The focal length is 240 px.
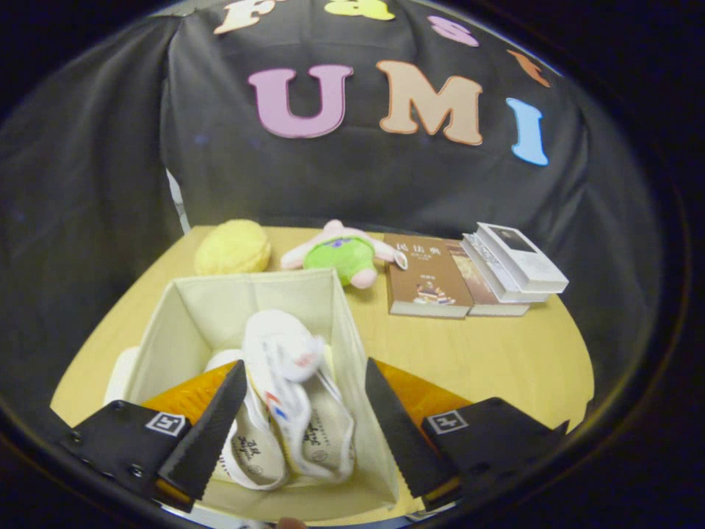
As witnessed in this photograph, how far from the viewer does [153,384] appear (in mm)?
136

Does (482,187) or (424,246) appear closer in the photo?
(424,246)

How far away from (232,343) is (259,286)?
0.125 m

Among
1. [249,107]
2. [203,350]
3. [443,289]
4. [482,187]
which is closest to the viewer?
[203,350]

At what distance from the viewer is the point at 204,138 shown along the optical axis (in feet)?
2.039

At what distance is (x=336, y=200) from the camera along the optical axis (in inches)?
31.71

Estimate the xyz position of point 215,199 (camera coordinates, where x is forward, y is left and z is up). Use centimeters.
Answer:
(78.3, 51.1, 29.5)

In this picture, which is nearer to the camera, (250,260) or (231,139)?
(250,260)

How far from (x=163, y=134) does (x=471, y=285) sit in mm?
1129

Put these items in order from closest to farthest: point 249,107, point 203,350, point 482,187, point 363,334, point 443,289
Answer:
point 203,350 → point 363,334 → point 443,289 → point 249,107 → point 482,187

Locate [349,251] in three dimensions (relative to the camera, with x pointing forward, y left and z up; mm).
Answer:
(432, 4, 26)

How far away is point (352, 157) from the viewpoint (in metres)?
0.713

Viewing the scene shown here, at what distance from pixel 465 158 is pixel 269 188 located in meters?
0.696

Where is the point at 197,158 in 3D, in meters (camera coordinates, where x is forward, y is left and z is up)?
(0.670, 0.544, 0.464)

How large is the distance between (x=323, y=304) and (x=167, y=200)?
2.878ft

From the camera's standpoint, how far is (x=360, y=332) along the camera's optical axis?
1.325 feet

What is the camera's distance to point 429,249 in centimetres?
61.6

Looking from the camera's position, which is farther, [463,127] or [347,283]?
[463,127]

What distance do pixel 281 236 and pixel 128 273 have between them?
0.603m

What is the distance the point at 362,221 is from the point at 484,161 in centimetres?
53.3

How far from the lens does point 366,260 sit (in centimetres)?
43.3

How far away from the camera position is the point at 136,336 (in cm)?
32.3

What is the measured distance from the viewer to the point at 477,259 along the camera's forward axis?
1.868ft
